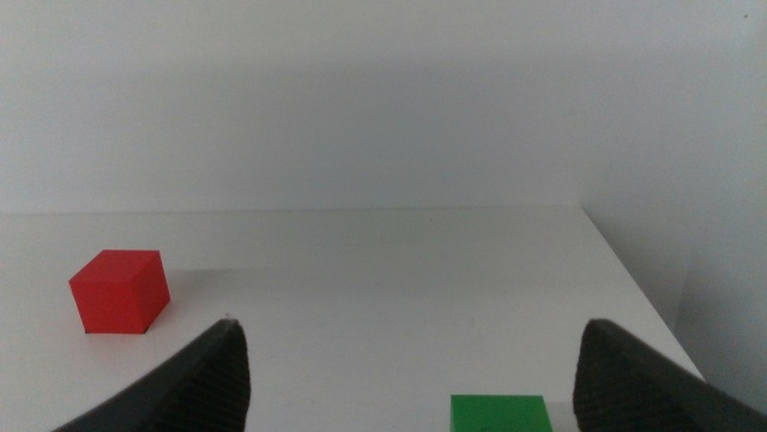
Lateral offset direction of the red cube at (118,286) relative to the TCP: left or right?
Left.
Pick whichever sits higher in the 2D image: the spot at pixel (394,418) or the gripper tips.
The gripper tips.
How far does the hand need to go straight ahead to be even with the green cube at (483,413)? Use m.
0.133m.
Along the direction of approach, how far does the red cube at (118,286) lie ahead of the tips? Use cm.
28.2cm.
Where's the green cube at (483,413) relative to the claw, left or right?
Right.
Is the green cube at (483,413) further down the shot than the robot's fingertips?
Yes.
